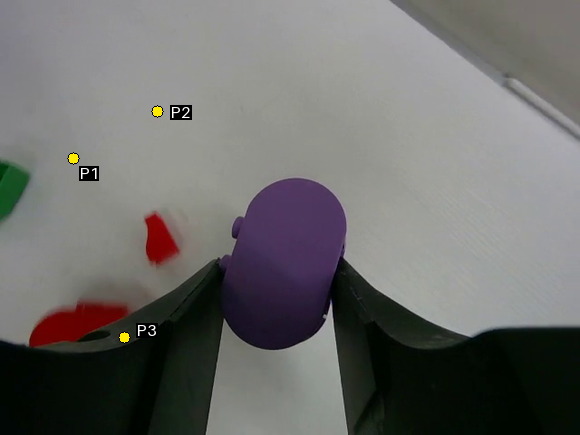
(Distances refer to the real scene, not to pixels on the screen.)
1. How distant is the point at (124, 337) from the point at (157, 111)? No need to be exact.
About 25 cm
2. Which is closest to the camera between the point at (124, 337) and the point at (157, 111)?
The point at (124, 337)
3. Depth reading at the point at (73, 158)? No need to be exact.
About 27 cm
